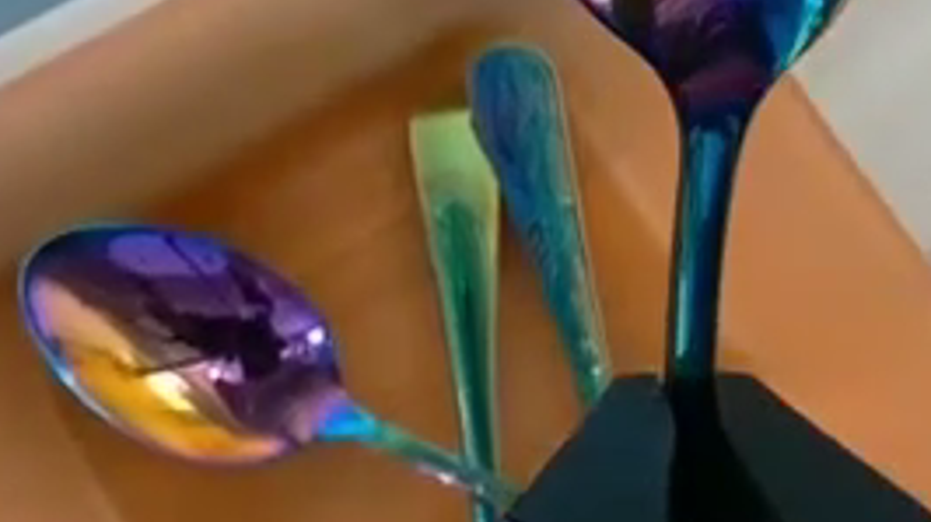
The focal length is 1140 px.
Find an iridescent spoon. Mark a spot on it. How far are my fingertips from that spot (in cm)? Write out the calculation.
Where the fingertips would meet: pixel (697, 433), depth ≈ 11.0 cm
Iridescent spoon: pixel (183, 341), depth ≈ 17.4 cm
Forward = object depth - fingertip depth = 17.4 - 11.0 = 6.4 cm
Right of the fingertips ≈ -7.3 cm
Down from the fingertips ≈ -0.3 cm
Total distance = √(forward² + right² + down²) = √(6.4² + (-7.3)² + (-0.3)²) = 9.7 cm
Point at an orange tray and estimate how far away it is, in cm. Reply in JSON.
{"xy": [215, 120], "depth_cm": 19.1}
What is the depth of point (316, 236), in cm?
21.2
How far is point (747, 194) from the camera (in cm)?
22.5
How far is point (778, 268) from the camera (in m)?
0.22
